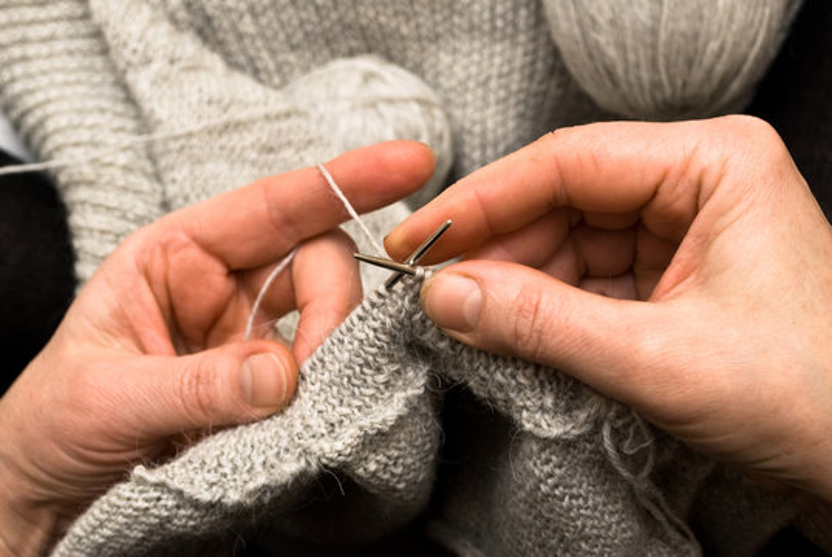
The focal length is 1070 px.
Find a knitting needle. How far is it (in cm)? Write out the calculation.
Position in the image: (418, 254)
Edge pixels: (385, 287), (450, 220)
Size in pixels = √((450 - 385)² + (287 - 220)²) = 93 px
Actual size ≈ 2.5 cm
Distance from the camera = focal length · actual size / size in pixels = 1070 · 2.5 / 93 = 28.8 cm
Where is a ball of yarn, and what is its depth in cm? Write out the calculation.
Position in the image: (376, 110)
Edge pixels: (302, 76), (452, 149)
Size in pixels = √((452 - 302)² + (149 - 76)²) = 167 px
Actual size ≈ 6.4 cm
Distance from the camera = focal length · actual size / size in pixels = 1070 · 6.4 / 167 = 41.0 cm
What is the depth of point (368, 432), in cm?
30.1
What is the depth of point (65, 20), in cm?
42.3
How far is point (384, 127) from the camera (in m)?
0.405
